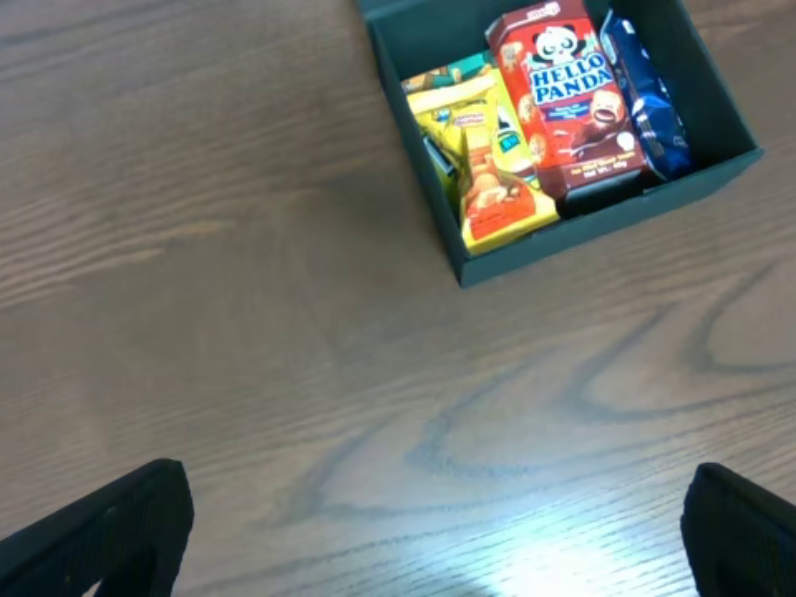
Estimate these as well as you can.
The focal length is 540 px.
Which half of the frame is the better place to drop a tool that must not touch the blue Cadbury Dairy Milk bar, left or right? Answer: Left.
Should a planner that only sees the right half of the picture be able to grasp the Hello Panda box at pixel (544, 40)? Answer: Yes.
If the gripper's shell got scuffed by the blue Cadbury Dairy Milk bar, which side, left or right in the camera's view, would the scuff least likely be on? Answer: Left.
